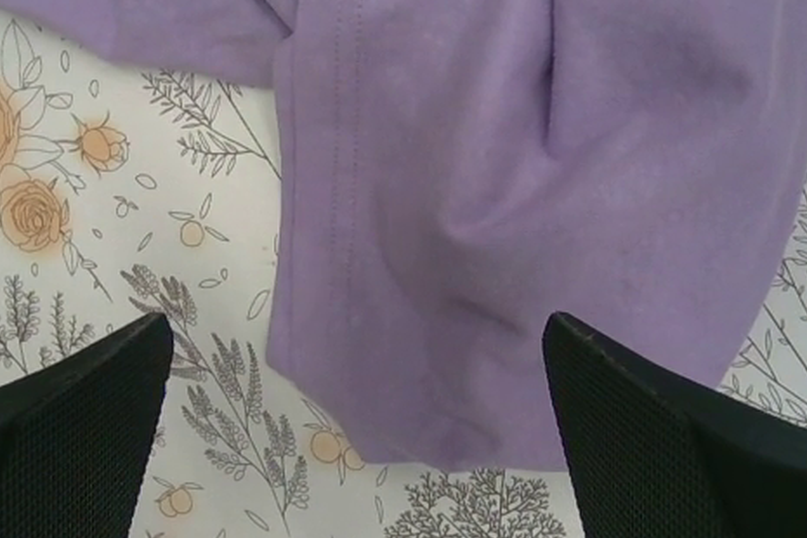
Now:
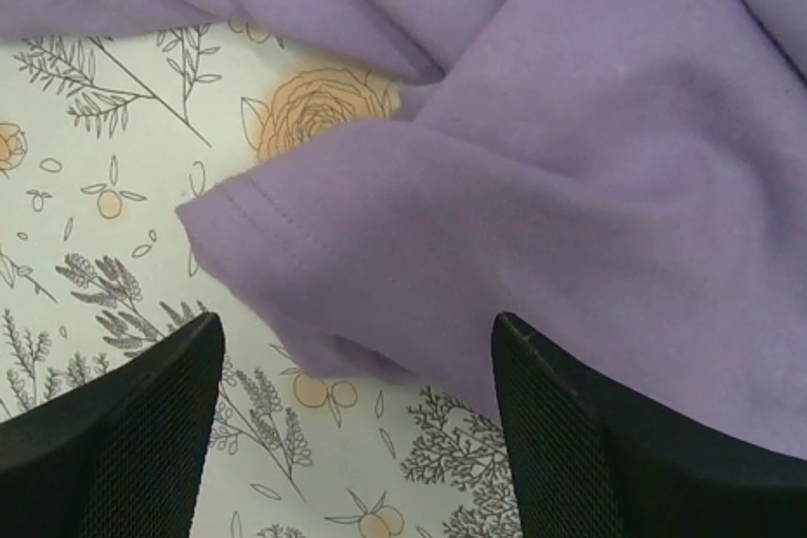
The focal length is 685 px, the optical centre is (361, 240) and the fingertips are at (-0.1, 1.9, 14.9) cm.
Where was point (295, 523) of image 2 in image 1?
out of view
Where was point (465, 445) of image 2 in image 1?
[444, 528]
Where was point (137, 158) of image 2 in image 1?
[232, 204]
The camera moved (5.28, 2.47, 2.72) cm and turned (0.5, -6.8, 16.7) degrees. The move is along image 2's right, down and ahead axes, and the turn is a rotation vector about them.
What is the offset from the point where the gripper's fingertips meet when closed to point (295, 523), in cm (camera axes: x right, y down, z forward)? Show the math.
In image 1: out of view, so can't triangulate
Depth by eye ≈ 21.6 cm
Right of the camera = (x - centre x) × depth / focal length = (295 - 361) × 21.6 / 685 = -2.1 cm
Down from the camera = (y - centre y) × depth / focal length = (523 - 240) × 21.6 / 685 = 8.9 cm
Offset = (right, down, depth) - fingertips = (-2.1, 8.9, 21.6) - (-0.1, 1.9, 14.9) = (-2.0, 7.0, 6.7) cm
Between the fingers? no
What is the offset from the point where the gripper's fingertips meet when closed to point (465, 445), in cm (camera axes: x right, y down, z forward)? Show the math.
In image 1: (444, 528)
Lens distortion: small
With the camera's turn undone = (444, 528) rotated by (-0.5, 6.8, -16.7) degrees = (611, 494)
Disparity in x = 611 - 465 = 146 px
Pixels from centre = 611 - 361 = 250 px
Depth = (focal length × move right - pixels from centre × move ahead) / disparity = (685 × 5.28 - 250 × 2.72) / 146 = (3616.8 - 680) / 146 = 2936.8 / 146 = 20.1 cm
Right of the camera = (x - centre x) × depth / focal length = (465 - 361) × 20.1 / 685 = 3.1 cm
Down from the camera = (y - centre y) × depth / focal length = (445 - 240) × 20.1 / 685 = 6.0 cm
Offset = (right, down, depth) - fingertips = (3.1, 6.0, 20.1) - (-0.1, 1.9, 14.9) = (3.2, 4.1, 5.2) cm
Between the fingers? no
